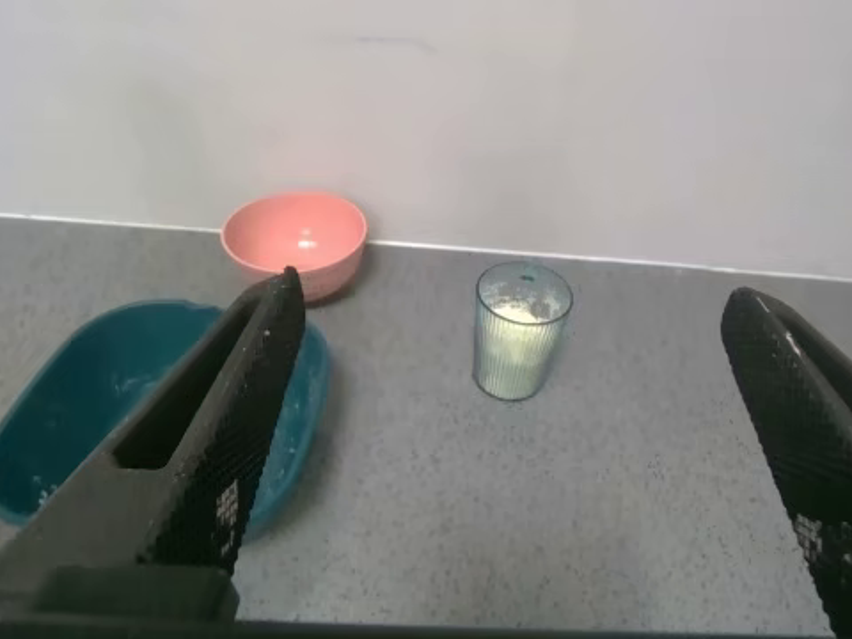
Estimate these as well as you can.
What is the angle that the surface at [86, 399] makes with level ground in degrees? 76 degrees
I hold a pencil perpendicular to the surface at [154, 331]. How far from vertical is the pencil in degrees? 75 degrees
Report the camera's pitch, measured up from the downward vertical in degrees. 47 degrees
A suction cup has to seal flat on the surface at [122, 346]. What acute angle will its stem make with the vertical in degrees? 75 degrees
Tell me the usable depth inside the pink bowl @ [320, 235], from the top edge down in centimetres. 6 cm
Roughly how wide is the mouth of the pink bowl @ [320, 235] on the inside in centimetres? 14 cm
